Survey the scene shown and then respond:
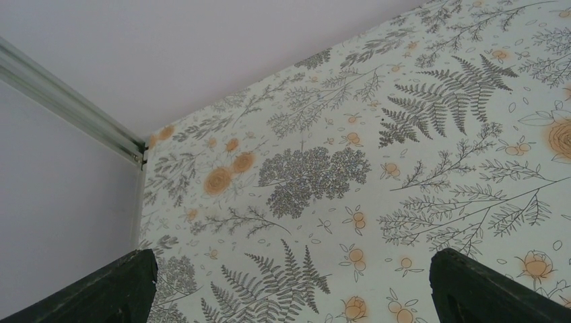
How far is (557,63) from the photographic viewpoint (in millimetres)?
286

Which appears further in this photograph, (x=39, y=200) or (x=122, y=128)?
(x=122, y=128)

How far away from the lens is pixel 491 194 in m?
0.249

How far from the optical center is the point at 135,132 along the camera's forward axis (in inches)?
19.55

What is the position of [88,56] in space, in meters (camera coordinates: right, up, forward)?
(-0.264, 0.139, 0.384)

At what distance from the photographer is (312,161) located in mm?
336

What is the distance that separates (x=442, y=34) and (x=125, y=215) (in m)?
0.507

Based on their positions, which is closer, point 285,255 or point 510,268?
point 510,268

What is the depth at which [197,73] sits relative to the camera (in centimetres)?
43.6

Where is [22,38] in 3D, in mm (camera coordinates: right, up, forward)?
(-321, 149, 351)

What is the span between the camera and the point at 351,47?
0.410m

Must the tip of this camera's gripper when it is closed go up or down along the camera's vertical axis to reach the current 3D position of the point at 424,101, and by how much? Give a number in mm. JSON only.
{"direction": "up", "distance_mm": 99}

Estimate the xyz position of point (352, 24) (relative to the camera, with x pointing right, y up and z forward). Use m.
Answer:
(0.095, 0.197, 0.420)

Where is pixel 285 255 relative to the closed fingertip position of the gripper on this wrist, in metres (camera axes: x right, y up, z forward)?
(-0.003, -0.060, 0.196)

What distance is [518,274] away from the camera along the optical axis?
0.215m

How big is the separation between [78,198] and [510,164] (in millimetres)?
490

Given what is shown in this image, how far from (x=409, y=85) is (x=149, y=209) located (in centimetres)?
36.9

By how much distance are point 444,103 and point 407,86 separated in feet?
0.159

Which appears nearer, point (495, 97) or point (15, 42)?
point (495, 97)

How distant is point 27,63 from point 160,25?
0.575 ft

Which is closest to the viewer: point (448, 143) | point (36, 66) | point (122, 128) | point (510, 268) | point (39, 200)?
point (510, 268)

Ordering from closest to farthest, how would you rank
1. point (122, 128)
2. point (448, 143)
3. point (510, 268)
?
point (510, 268), point (448, 143), point (122, 128)

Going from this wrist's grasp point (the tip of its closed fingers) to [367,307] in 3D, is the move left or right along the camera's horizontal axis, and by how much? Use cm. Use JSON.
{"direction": "right", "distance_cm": 6.6}

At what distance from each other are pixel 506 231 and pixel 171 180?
0.384 metres

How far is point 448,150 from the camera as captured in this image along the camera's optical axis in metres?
0.283

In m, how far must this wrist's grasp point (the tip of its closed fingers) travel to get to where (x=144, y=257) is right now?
0.046

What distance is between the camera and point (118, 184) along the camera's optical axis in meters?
0.451
